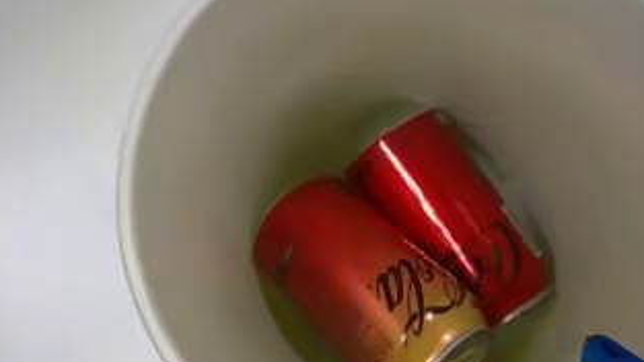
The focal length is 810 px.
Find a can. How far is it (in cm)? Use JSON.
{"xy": [394, 317], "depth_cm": 35.4}
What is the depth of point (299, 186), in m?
0.43
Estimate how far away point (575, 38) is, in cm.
31.9
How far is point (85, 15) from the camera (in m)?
0.57
